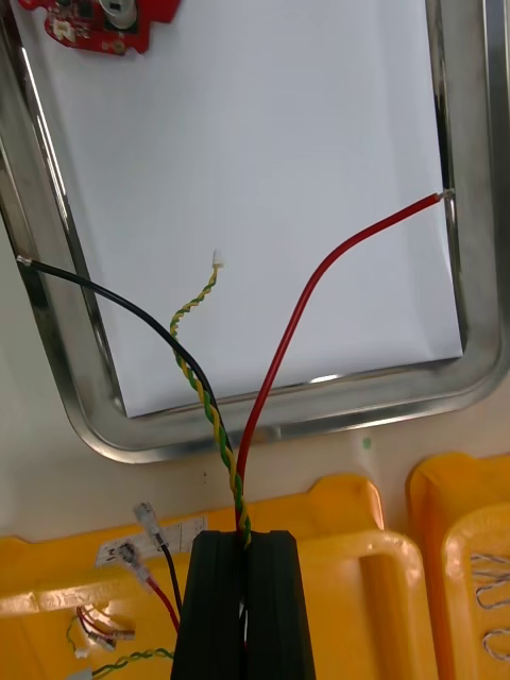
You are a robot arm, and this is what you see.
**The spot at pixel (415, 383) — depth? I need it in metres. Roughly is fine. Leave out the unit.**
0.25

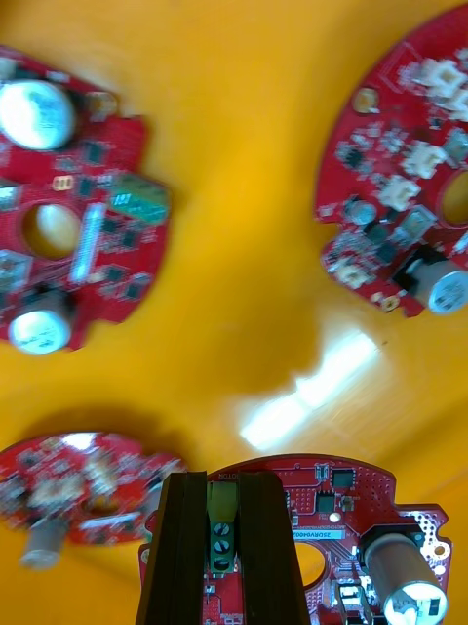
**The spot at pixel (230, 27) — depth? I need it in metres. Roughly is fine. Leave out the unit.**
0.11

